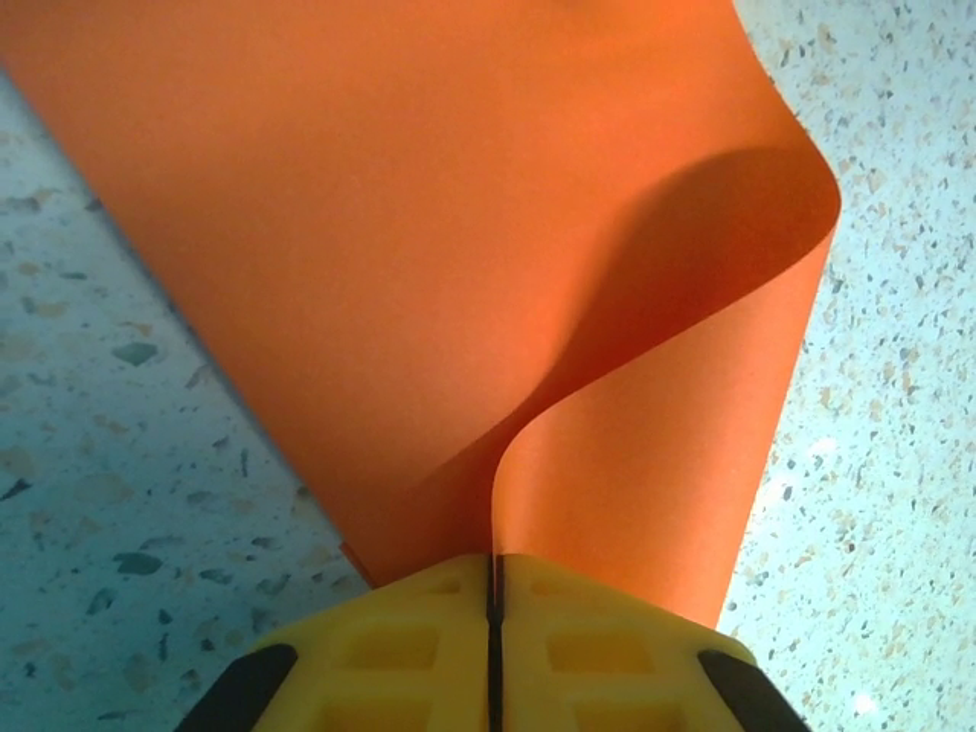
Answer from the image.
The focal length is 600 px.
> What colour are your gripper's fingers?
Your gripper's fingers are yellow.
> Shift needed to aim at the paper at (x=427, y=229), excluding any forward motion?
1.0 cm left, 5.2 cm up
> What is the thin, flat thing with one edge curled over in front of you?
a sheet of paper
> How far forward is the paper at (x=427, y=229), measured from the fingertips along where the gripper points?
approximately 1.4 cm
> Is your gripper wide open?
no, it's closed
